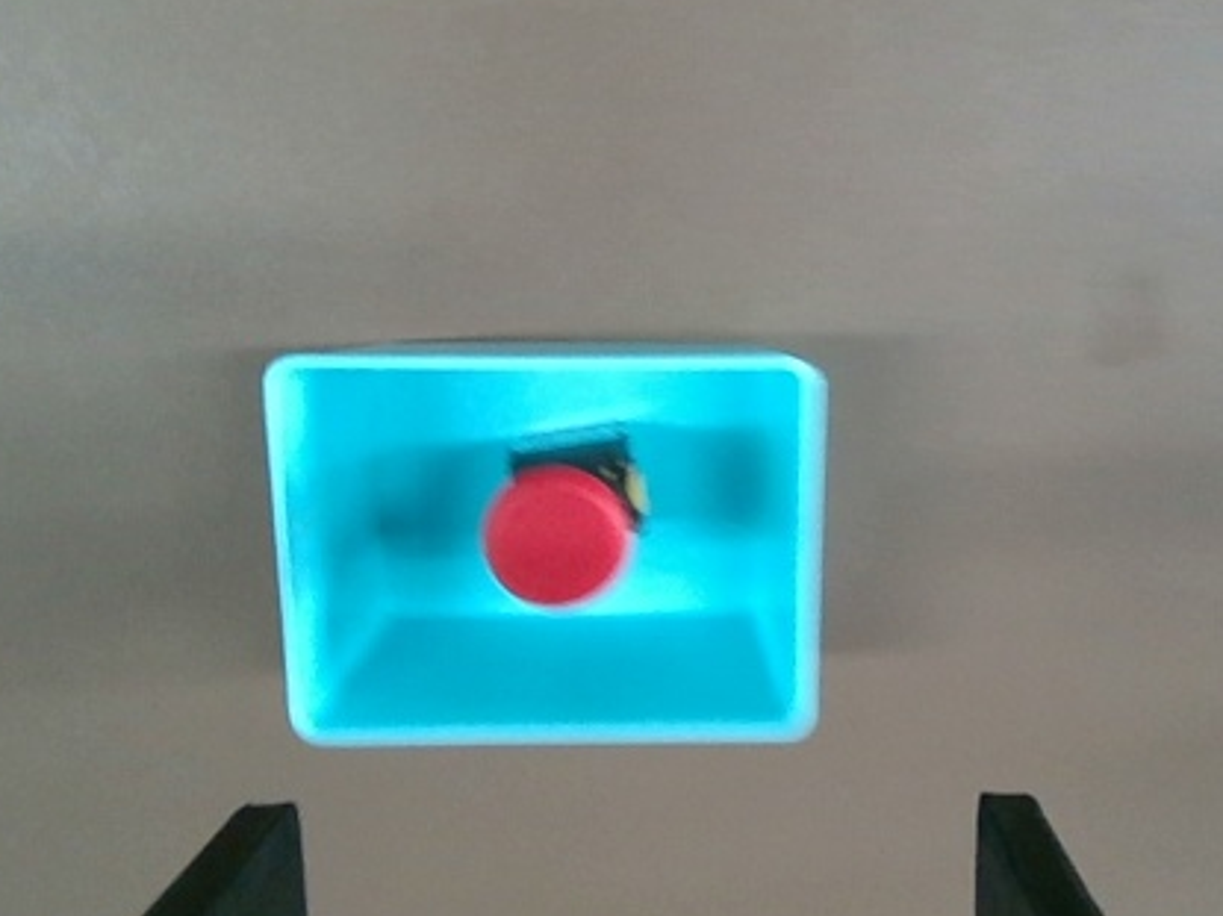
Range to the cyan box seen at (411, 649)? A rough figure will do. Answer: I'd estimate 0.36 meters.
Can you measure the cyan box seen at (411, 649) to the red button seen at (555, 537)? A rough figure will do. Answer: About 0.10 meters.
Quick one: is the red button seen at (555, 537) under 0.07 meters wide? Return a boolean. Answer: True
